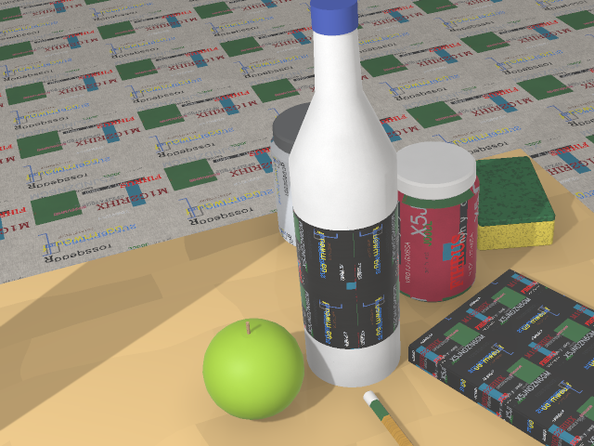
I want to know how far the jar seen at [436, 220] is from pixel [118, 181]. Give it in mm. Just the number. 1642
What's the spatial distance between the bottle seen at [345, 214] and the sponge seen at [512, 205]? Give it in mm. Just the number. 275
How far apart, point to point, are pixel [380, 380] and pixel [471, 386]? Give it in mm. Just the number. 73
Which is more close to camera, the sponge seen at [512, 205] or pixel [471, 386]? pixel [471, 386]
